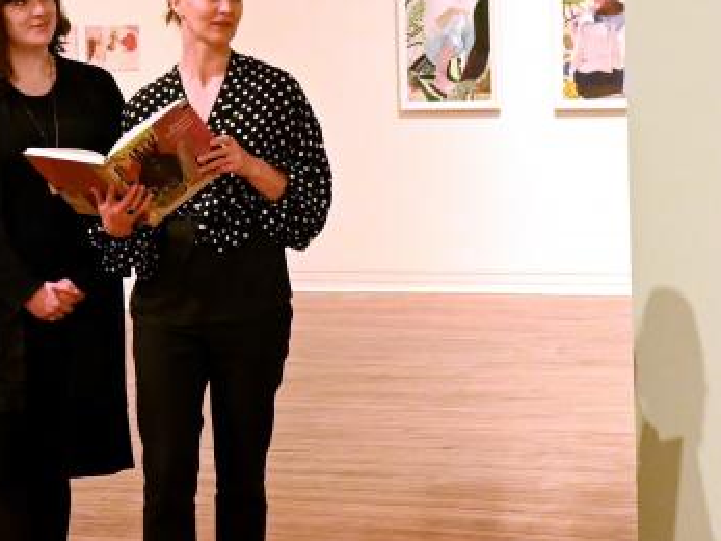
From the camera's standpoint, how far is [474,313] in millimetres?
15488

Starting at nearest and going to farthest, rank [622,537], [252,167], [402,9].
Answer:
[252,167] < [622,537] < [402,9]

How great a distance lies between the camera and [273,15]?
58.0 feet

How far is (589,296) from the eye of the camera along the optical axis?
16.4 meters

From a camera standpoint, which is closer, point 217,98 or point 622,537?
point 217,98

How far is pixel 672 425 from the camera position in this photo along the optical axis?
6213 mm

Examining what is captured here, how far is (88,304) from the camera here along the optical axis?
5888mm

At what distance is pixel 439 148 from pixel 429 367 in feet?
15.4

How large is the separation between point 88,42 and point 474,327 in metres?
3.64

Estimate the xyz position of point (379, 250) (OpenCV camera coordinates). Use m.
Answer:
(0.14, -0.14, 17.34)

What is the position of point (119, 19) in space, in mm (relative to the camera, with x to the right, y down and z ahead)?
(-1695, -1760, 16645)

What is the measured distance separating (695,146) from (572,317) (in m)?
9.04

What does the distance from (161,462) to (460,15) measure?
37.6ft

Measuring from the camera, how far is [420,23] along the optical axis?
17.1 m

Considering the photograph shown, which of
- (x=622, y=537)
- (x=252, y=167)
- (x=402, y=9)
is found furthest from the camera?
(x=402, y=9)

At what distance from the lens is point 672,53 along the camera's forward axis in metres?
6.12

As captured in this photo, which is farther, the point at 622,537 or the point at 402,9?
the point at 402,9

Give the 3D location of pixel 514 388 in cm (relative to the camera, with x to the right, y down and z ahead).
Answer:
(76, 58, 1160)

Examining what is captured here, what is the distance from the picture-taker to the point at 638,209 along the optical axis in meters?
6.28

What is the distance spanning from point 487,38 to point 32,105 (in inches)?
445

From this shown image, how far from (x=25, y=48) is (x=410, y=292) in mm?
11345

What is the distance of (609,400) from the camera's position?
36.3ft
